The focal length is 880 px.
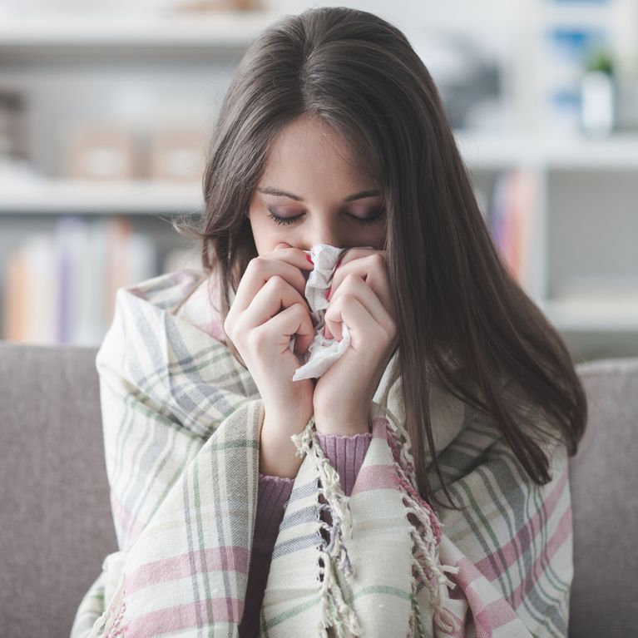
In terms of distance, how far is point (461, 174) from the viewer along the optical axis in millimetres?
1011

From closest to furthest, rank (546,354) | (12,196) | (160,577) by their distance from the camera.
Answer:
1. (160,577)
2. (546,354)
3. (12,196)

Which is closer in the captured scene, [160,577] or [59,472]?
[160,577]

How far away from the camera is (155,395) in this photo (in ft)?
3.52

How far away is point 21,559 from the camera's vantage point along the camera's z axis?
116cm

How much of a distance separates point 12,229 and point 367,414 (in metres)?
2.10

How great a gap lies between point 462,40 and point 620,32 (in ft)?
1.47

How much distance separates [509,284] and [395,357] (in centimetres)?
17

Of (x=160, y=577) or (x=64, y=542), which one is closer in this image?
(x=160, y=577)

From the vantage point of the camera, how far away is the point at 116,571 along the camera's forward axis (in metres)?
1.04

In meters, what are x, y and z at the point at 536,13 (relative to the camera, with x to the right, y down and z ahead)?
(0.60, -0.85, 2.45)

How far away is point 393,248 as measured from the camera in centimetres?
93

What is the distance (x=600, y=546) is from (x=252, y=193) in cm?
65

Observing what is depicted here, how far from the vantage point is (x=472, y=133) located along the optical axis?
2.48 m

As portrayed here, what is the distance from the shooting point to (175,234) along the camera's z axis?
9.12 feet

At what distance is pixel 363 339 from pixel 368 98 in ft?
0.84

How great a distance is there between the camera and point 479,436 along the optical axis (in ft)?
3.52

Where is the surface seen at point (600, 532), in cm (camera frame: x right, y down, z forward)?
(37, 28, 117)

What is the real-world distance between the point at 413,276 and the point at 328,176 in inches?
5.5

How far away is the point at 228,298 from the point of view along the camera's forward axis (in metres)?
1.10

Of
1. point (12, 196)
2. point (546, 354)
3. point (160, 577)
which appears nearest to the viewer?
point (160, 577)

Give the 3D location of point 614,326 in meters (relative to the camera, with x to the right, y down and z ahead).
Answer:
(0.82, 0.02, 2.46)
